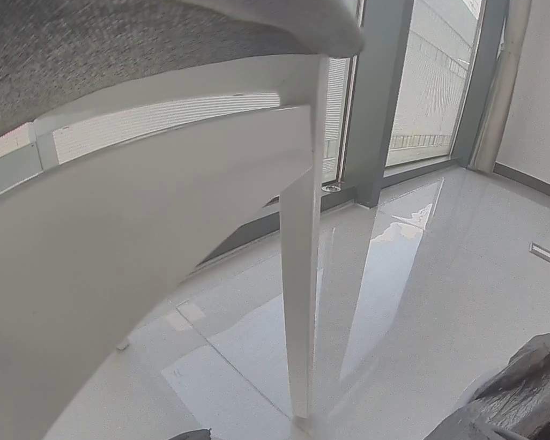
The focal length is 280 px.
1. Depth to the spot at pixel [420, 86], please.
Looks like 1288 millimeters.
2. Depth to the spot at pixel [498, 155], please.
Looks like 1870 millimeters.
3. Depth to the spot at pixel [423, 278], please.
Looks like 639 millimeters.
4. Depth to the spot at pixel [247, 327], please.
Looks like 512 millimeters.
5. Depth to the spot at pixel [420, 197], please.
Looks like 1175 millimeters.
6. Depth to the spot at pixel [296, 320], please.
Looks like 250 millimeters.
